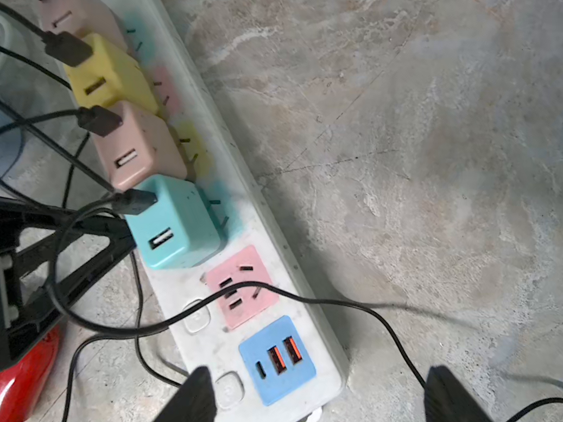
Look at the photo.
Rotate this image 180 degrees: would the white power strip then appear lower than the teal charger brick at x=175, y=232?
no
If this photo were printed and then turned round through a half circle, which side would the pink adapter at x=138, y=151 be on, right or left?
right
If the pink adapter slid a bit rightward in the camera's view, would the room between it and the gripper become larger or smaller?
smaller
